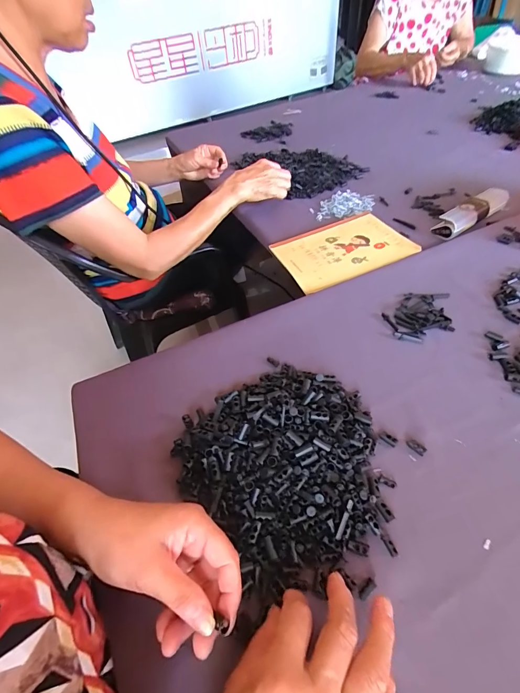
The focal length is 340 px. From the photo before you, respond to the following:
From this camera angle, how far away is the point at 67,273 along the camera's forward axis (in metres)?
0.710

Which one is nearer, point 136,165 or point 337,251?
point 337,251

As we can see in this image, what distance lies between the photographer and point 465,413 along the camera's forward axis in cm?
36.5

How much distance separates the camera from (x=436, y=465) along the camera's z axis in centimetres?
33.5

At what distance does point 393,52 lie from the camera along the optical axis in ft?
4.497

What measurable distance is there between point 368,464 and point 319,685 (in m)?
0.176

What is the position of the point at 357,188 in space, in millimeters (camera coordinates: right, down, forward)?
(211, -343, 730)

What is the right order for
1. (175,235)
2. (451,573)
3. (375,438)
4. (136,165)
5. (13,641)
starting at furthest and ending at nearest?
(136,165), (175,235), (375,438), (451,573), (13,641)

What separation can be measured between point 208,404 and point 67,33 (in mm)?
615

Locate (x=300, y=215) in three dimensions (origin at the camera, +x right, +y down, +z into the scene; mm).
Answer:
(83, -266, 685)

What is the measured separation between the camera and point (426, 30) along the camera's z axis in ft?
4.434

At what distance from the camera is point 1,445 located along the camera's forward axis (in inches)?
12.26

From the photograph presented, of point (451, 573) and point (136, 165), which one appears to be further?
point (136, 165)

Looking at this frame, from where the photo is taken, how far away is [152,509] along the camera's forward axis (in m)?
0.262

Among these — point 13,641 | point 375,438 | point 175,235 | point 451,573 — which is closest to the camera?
point 13,641

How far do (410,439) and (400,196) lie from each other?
568mm

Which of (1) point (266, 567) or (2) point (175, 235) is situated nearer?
(1) point (266, 567)

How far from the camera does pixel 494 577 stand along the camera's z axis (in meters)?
0.274

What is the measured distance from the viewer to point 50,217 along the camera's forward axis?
1.669ft

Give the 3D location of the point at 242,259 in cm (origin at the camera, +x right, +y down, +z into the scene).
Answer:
(-4.0, -19.5, 75.8)

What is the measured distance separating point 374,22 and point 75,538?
1809 millimetres

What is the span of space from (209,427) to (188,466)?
0.142 ft

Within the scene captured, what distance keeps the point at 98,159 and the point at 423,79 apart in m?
1.193
